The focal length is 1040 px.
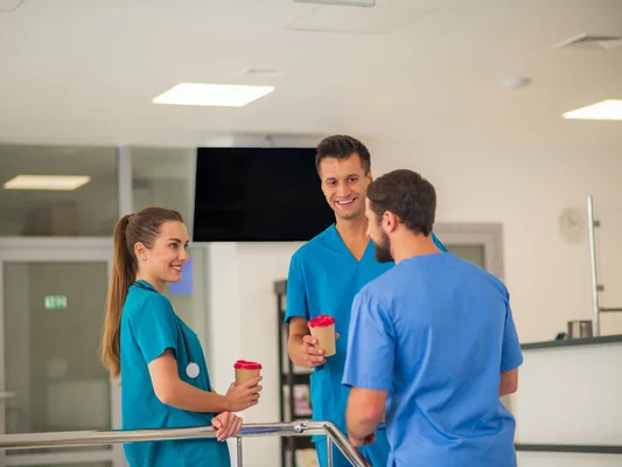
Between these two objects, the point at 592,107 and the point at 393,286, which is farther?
the point at 592,107

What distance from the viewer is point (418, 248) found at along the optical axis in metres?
2.27

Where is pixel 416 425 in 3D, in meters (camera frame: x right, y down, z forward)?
(0.22, 0.41, 2.20)

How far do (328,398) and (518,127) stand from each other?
5.53 metres

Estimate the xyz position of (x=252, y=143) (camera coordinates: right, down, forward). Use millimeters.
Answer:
(-431, -669, 7708)

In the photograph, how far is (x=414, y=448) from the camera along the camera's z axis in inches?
86.4

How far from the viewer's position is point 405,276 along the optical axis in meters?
2.19

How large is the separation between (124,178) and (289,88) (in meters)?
2.11

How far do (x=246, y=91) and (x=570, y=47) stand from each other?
6.35 ft

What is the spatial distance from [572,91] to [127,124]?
2.97 meters

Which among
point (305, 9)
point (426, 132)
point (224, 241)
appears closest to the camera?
point (305, 9)

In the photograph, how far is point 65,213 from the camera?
7.85 meters

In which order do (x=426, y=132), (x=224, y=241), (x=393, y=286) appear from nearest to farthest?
(x=393, y=286)
(x=224, y=241)
(x=426, y=132)

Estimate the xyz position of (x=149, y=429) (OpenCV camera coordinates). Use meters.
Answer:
(-0.37, 0.45, 2.42)

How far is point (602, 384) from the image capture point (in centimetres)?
502

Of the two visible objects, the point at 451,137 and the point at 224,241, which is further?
the point at 451,137

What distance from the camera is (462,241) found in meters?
8.34

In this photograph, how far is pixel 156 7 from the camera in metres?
4.62

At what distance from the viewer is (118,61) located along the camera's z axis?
18.0ft

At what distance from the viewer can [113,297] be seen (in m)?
2.71

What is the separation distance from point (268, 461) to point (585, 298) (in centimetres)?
301

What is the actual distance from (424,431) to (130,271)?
3.17 ft

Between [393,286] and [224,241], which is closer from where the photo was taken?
[393,286]
